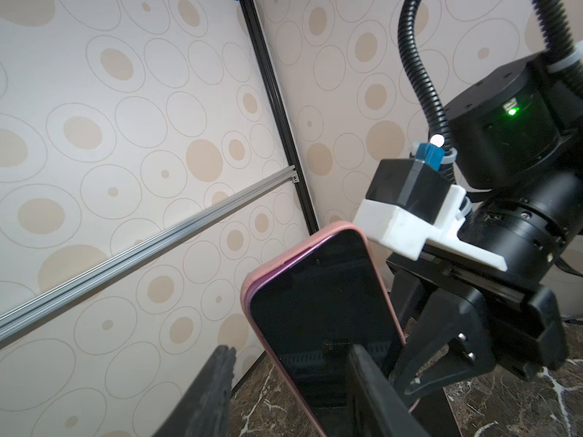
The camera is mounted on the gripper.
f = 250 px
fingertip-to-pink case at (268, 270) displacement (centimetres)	left by 0.9 / up by 1.0 / forward by 3.8
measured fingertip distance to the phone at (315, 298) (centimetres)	4.2
